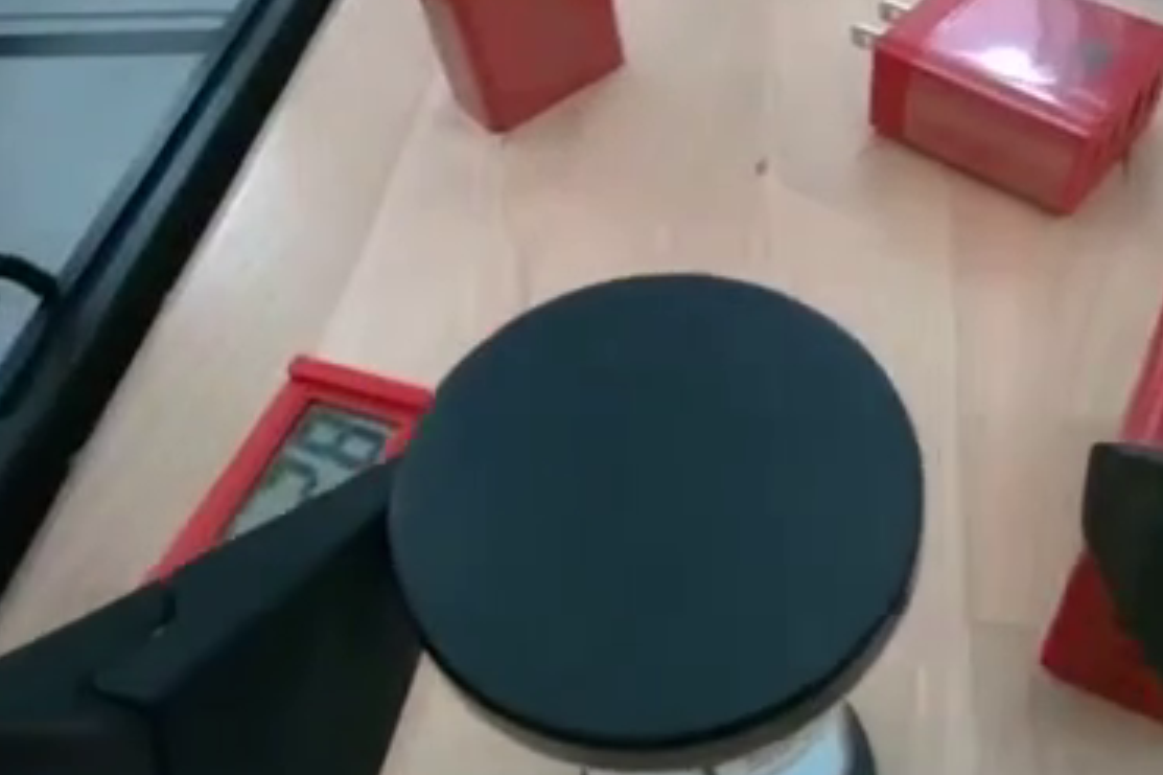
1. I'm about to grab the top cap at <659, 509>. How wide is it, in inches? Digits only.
1.7
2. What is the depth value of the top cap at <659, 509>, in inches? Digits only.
3.2
